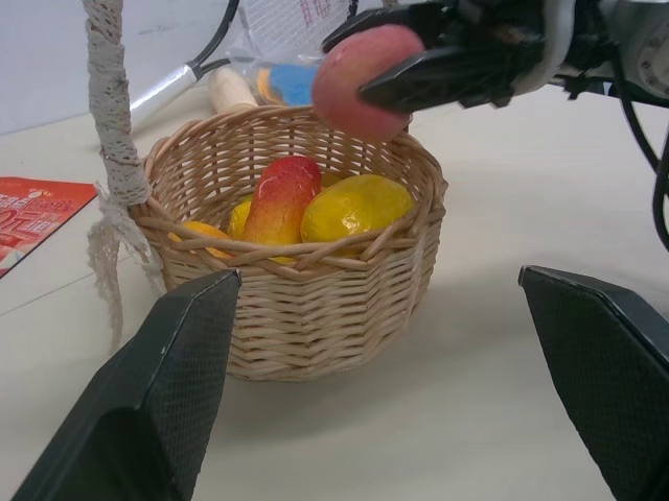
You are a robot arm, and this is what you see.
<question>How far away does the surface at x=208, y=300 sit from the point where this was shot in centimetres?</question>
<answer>8.1 cm</answer>
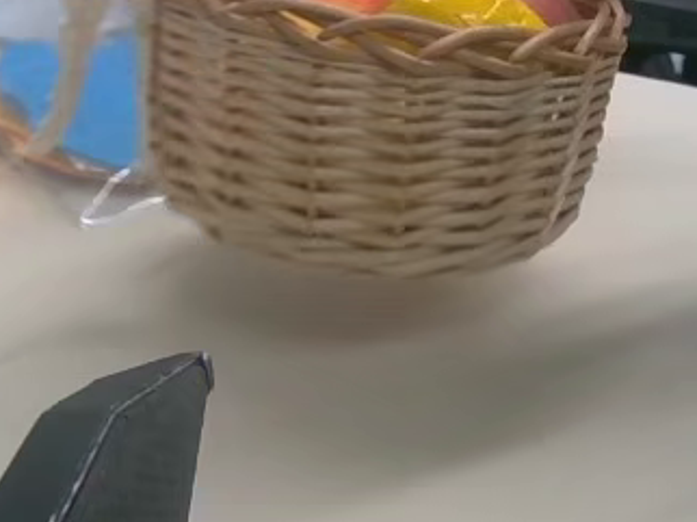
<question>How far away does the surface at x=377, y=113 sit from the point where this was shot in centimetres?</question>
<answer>28.6 cm</answer>
